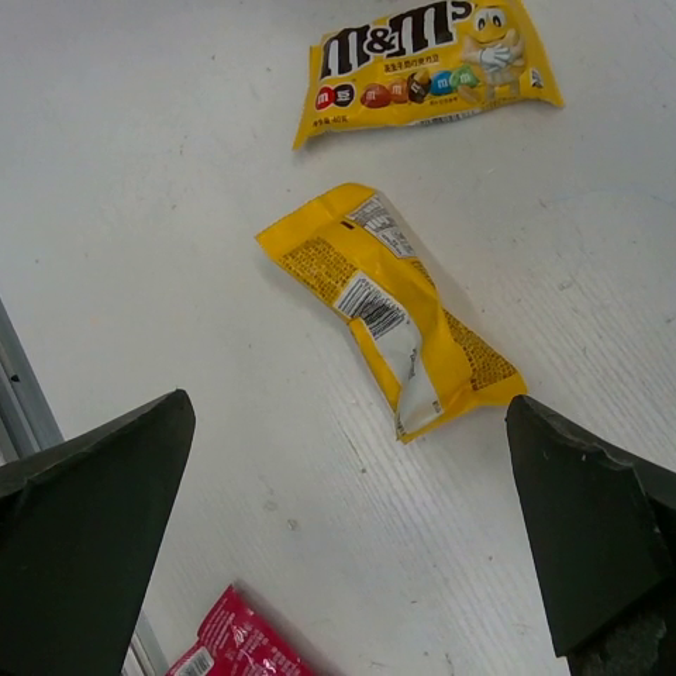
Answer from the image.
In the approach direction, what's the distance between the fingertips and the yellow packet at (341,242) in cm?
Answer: roughly 11.8 cm
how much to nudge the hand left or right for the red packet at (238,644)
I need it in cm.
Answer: left: 6.2 cm
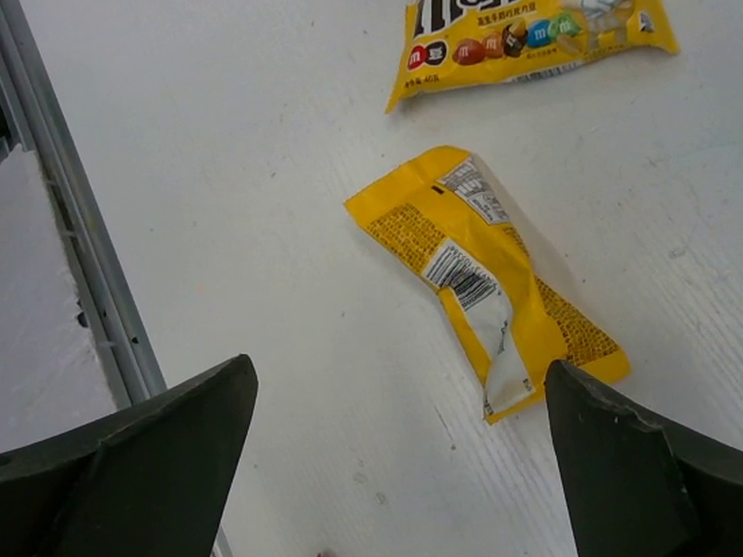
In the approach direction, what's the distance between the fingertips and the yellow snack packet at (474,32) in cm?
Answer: roughly 16.4 cm
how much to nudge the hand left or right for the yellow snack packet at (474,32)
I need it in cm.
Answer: right: 2.8 cm
